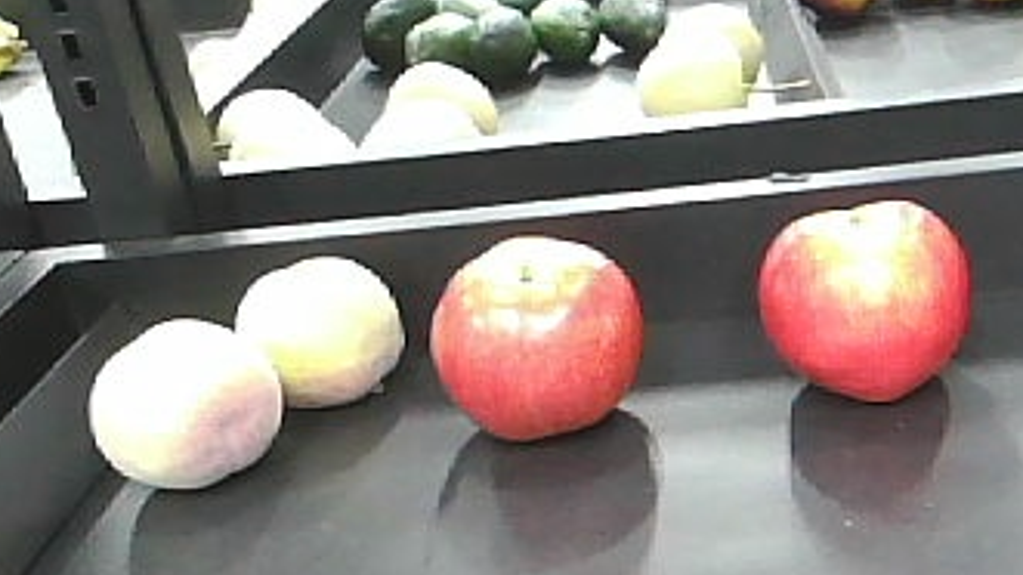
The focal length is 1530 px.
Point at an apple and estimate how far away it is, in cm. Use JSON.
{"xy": [539, 326], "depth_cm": 68.6}
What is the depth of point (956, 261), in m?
0.71
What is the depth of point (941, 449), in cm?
68.2
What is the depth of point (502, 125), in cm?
118.5
